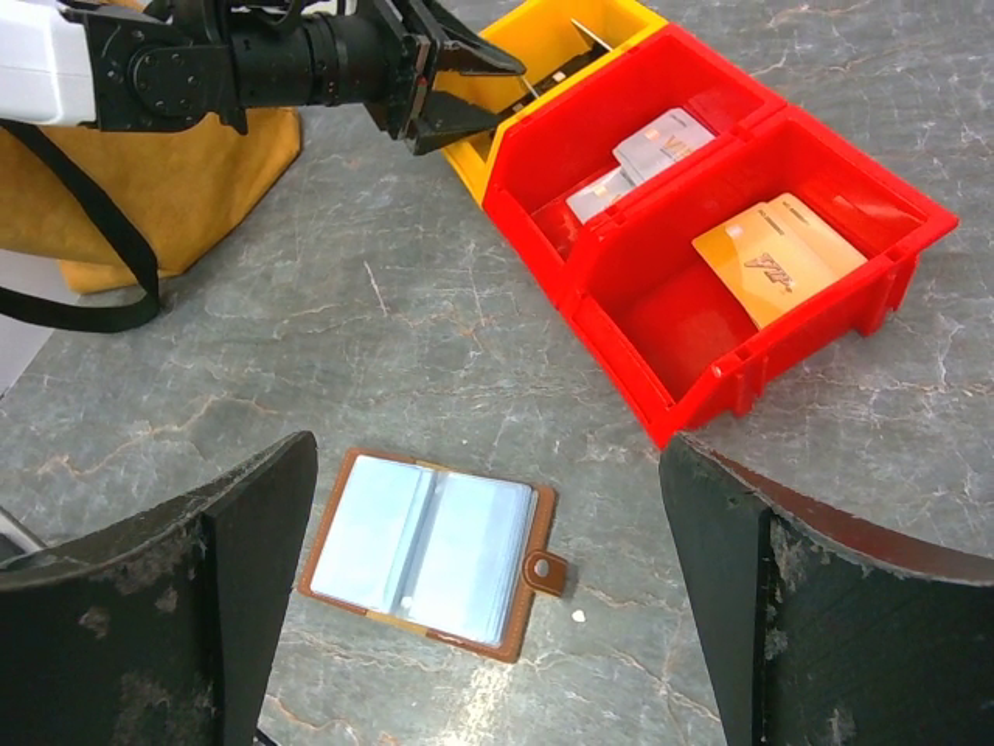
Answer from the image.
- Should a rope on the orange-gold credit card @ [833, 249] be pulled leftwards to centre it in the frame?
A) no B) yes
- B) yes
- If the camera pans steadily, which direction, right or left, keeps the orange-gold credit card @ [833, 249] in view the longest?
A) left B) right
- B) right
